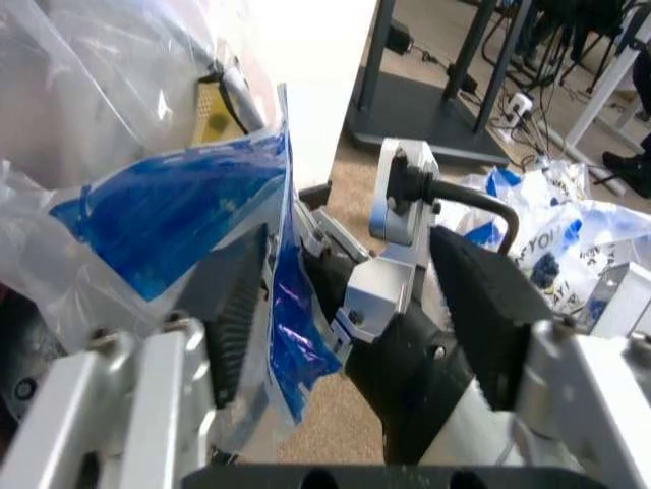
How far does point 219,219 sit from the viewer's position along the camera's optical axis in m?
0.135

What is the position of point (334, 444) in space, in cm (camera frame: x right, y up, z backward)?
(1.5, -22.5, -50.4)

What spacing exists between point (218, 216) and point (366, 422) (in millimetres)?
477

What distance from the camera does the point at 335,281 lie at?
180 mm

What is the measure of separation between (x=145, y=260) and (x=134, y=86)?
0.118 meters

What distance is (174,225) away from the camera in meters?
0.133

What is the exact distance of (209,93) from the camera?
0.227 meters

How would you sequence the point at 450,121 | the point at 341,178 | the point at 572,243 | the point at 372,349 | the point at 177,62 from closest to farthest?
the point at 372,349
the point at 177,62
the point at 572,243
the point at 341,178
the point at 450,121

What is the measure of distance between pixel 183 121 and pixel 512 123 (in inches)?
71.08

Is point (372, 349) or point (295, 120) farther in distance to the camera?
point (295, 120)

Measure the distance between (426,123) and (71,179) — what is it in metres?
1.141

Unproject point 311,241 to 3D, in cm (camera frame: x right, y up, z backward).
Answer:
(-0.7, 0.2, -18.8)

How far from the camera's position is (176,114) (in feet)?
0.738

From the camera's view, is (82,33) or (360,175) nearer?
(82,33)

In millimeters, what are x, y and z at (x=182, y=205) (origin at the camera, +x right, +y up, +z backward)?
(-56, 12, -131)

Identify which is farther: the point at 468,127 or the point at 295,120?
the point at 468,127

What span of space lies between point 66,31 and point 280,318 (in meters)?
0.171

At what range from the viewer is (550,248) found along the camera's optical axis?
0.659 m

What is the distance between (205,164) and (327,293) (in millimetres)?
83

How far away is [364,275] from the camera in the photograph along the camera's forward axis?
17.4cm

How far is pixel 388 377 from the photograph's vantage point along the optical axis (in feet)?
0.538

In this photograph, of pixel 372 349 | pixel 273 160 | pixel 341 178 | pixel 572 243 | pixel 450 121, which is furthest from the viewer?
pixel 450 121

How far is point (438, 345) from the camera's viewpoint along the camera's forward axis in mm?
157
